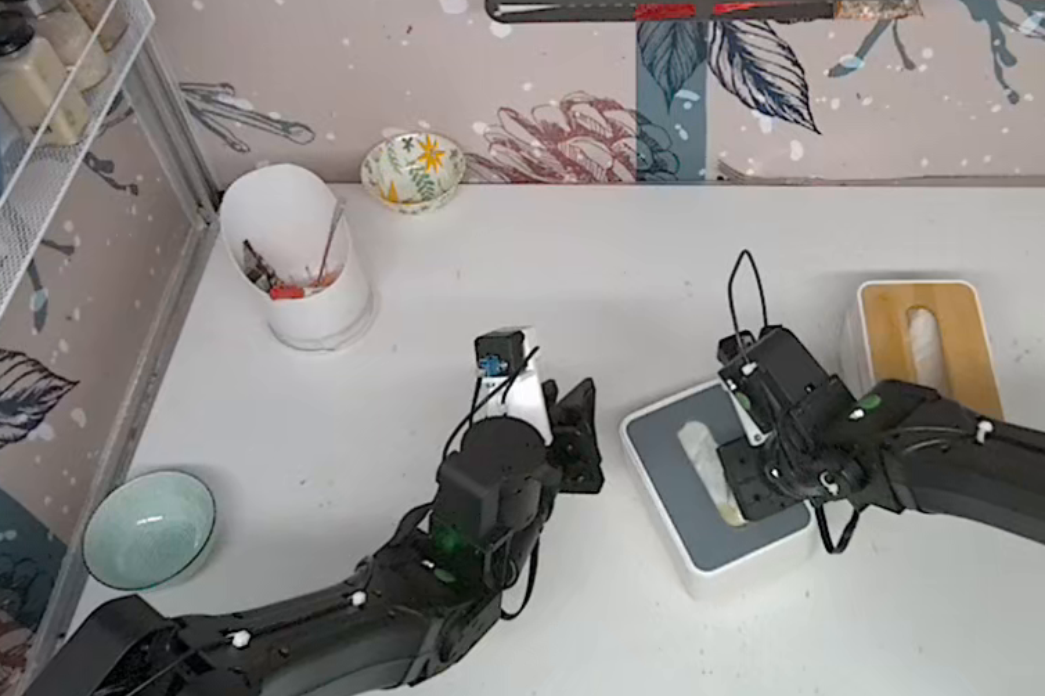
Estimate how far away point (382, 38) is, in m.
1.125
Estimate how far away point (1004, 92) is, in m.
1.204
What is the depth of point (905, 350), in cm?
96.7
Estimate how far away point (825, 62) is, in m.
1.173
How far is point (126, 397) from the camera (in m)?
1.099
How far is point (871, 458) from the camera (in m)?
0.640
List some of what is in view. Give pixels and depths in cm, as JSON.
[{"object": "floral patterned small bowl", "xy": [404, 170], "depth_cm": 122.7}, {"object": "white utensil holder cup", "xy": [287, 227], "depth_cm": 101.8}]
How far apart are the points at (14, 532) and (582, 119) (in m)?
0.714
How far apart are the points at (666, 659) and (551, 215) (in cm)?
54.1
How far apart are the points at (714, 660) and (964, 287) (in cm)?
43.1
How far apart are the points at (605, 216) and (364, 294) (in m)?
0.299
